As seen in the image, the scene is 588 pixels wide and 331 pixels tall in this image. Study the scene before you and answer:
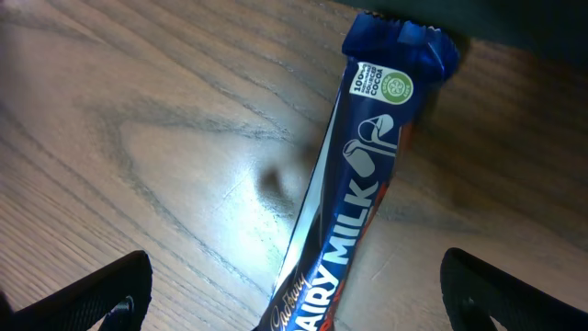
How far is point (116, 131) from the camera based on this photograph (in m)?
0.153

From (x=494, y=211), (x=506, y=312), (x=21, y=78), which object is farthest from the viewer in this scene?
(x=21, y=78)

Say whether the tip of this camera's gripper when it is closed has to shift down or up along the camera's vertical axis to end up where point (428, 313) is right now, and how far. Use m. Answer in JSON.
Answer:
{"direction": "down", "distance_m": 0.029}

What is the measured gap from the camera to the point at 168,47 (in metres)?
0.136

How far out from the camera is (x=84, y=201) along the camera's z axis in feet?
0.552

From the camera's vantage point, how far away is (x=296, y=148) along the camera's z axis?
0.422 ft

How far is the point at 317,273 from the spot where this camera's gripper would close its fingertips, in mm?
15

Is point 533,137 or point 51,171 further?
point 51,171

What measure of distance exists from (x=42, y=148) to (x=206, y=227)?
11.0cm

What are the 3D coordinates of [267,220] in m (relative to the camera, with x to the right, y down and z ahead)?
(-0.011, 0.026, 0.139)

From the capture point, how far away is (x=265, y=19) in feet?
0.399

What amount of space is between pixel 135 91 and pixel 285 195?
0.089 metres

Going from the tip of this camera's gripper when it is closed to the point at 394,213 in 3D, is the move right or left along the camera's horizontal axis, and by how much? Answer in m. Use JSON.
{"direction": "right", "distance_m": 0.043}

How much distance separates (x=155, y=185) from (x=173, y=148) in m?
0.023

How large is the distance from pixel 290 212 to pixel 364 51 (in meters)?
0.075

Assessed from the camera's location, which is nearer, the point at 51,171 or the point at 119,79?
the point at 119,79

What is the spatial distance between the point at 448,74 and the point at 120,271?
0.397 feet

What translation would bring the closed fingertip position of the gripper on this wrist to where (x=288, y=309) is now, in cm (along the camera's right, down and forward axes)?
(-0.1, 2.1, 2.0)

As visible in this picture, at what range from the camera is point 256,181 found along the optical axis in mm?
137

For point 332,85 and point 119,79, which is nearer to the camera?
point 332,85

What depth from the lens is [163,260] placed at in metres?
0.160

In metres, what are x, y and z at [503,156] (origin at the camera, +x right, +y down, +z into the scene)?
(0.078, -0.003, 0.108)

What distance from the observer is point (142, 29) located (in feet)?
0.452

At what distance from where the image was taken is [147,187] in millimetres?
154

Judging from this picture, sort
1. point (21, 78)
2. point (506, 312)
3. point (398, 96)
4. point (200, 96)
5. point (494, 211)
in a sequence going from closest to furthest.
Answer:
point (506, 312), point (398, 96), point (494, 211), point (200, 96), point (21, 78)

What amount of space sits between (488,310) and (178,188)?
132 mm

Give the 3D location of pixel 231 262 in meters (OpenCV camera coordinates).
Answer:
(-0.030, 0.049, 0.149)
